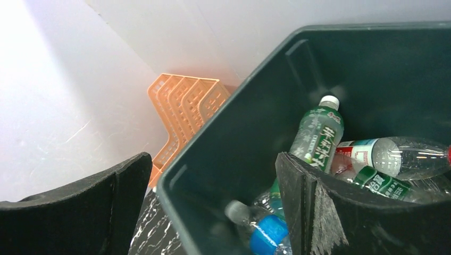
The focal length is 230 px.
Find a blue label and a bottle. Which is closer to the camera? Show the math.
Blue label: pixel (269, 233), depth ≈ 29.3 cm
Bottle: pixel (320, 132), depth ≈ 32.4 cm
Compare the depths: 29.3 < 32.4
Closer: blue label
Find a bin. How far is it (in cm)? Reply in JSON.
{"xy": [376, 65], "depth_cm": 28.4}
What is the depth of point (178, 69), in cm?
70.6
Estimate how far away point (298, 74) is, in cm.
36.3
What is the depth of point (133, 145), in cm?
84.4
